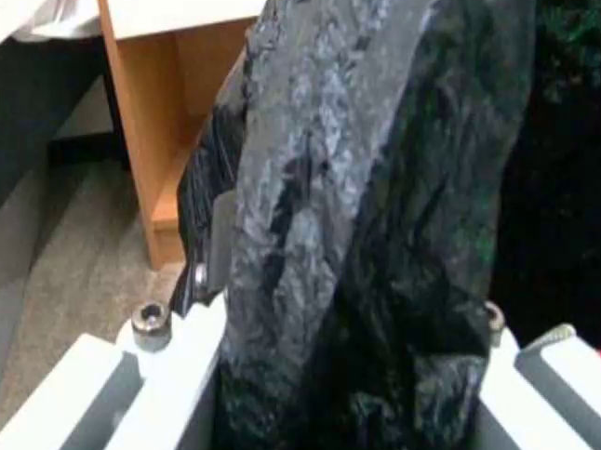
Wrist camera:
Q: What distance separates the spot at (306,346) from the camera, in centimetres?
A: 7 centimetres
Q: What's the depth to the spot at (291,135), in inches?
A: 3 inches
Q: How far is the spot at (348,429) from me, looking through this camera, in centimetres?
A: 8 centimetres
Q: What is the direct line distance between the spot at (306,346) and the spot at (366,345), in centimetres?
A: 1 centimetre
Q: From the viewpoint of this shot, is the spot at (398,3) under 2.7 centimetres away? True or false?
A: false
